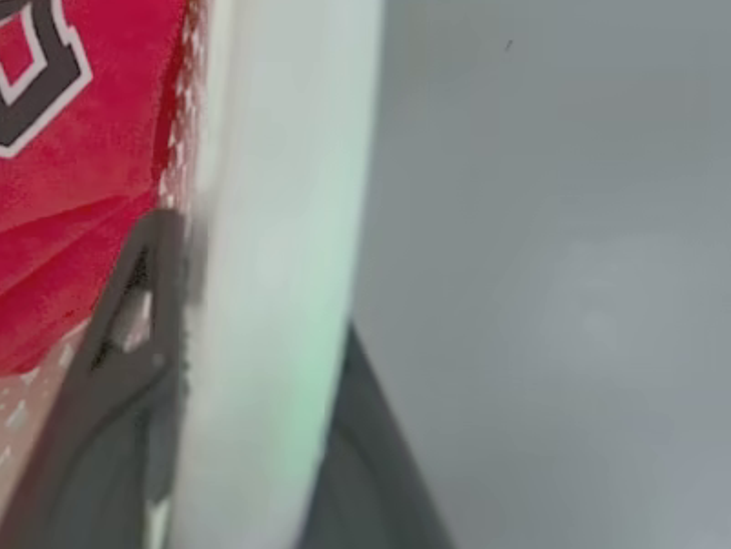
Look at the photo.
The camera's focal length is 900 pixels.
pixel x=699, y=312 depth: 26.7 cm
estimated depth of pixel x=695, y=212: 25.2 cm
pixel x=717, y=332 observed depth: 27.0 cm
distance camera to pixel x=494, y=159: 24.2 cm
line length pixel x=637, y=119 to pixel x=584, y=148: 1.4 cm
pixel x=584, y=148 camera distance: 24.2 cm
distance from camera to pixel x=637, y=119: 23.9 cm
